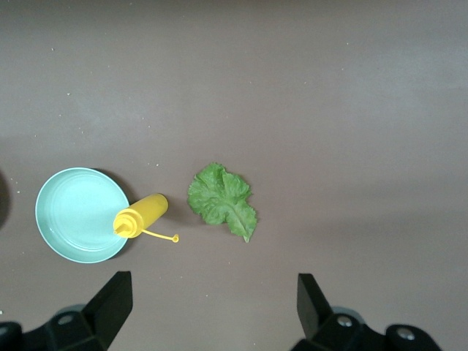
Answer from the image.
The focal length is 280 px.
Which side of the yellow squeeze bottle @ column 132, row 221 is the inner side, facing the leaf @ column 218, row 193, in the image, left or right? right
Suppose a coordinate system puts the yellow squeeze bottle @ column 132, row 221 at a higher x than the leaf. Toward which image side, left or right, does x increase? left
